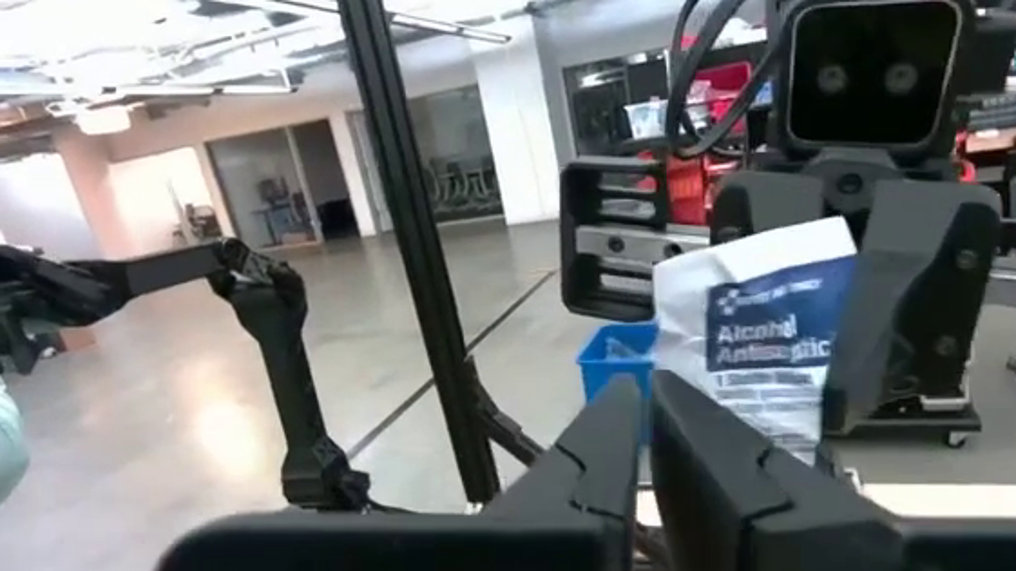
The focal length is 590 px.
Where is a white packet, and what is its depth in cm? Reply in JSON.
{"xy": [750, 292], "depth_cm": 12.0}
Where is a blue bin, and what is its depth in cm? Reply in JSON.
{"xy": [634, 336], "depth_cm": 264.1}
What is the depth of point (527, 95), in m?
5.757
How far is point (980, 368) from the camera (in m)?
2.555
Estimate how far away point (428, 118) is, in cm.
594.8
